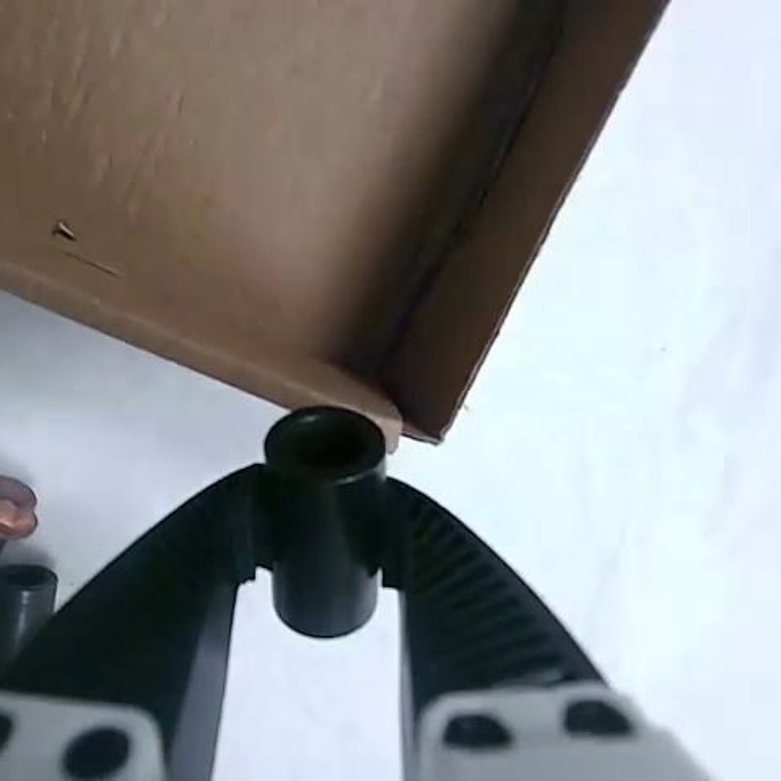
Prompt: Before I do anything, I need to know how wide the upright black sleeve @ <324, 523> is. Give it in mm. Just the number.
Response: 20

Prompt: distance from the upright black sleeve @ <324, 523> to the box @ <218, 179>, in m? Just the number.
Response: 0.105

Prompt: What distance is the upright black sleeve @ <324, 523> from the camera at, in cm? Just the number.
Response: 11.7

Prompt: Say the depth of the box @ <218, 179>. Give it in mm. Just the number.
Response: 185

